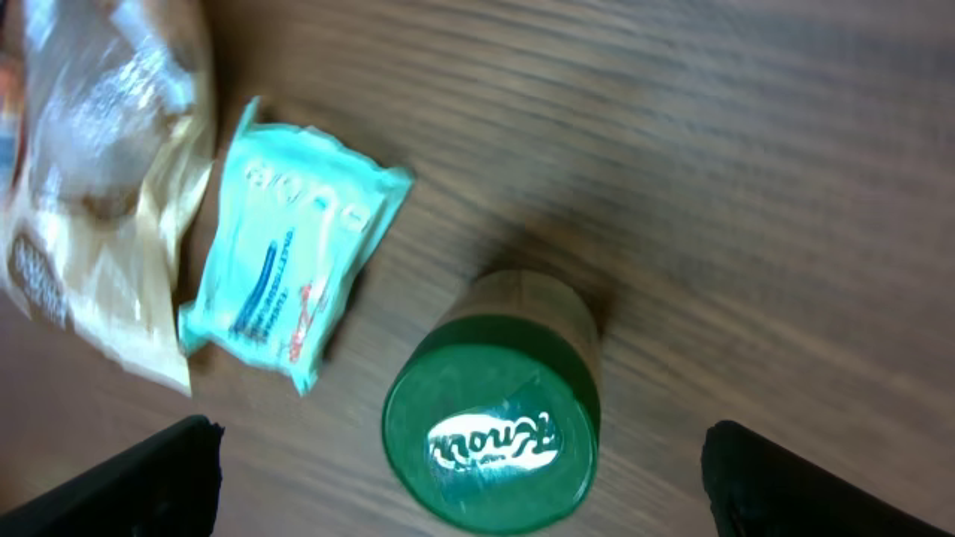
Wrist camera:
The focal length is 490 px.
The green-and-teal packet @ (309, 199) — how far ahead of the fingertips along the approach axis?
Roughly 125 millimetres.

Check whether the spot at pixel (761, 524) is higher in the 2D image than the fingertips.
No.

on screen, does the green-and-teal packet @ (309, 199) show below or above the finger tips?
Above.

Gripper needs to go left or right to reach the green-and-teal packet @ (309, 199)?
Left.

